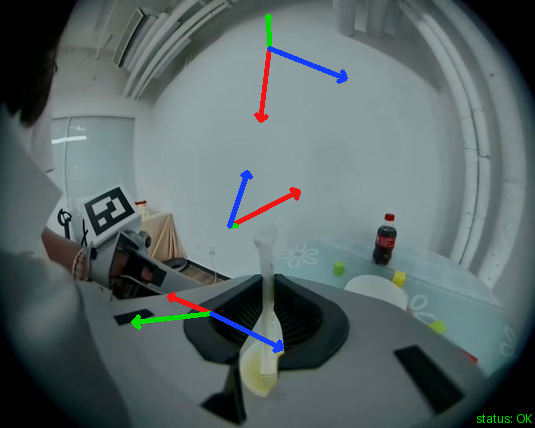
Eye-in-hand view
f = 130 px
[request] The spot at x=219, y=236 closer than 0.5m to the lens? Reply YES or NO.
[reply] NO
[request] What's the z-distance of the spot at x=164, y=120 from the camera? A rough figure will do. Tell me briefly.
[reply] Roughly 1.10m.
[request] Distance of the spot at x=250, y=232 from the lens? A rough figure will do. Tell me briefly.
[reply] 0.94m from the camera.
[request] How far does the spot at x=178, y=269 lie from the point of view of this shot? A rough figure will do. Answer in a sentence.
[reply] Its depth is about 1.32m.
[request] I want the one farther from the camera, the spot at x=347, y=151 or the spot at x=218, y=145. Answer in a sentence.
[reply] The spot at x=218, y=145 is farther.
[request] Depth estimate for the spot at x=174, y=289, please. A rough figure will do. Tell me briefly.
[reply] Around 0.11m.
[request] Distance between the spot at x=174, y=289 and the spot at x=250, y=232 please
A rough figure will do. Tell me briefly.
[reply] Straight line: 0.84m.
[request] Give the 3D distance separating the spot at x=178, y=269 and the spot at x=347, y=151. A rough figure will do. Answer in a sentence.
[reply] I'd say 2.00m.
